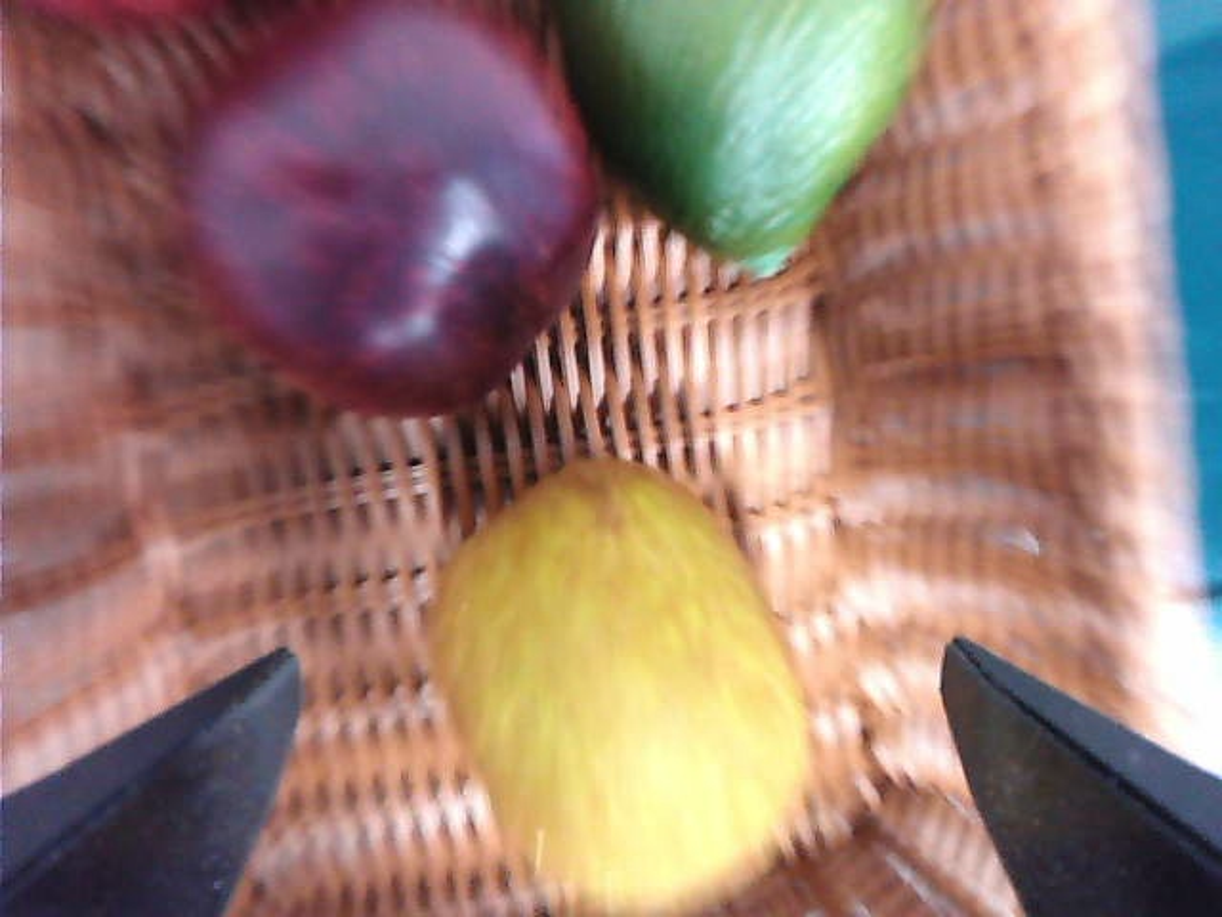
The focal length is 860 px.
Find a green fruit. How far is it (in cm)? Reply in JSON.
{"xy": [747, 106], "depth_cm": 12.1}
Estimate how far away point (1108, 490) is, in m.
0.128
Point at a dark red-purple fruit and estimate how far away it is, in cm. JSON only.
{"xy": [390, 201], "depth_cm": 10.5}
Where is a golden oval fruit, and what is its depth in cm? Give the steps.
Position in the image: (619, 679)
Edges: (470, 763), (776, 619)
Size in the image = sqrt((776 - 470)^2 + (763 - 619)^2) = 338 px
Real size ≈ 5.4 cm
Distance from the camera = focal length * real size / size in the image = 860 * 5.4 / 338 = 13.7 cm
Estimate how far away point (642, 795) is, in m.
0.124
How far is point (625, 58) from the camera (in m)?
0.121
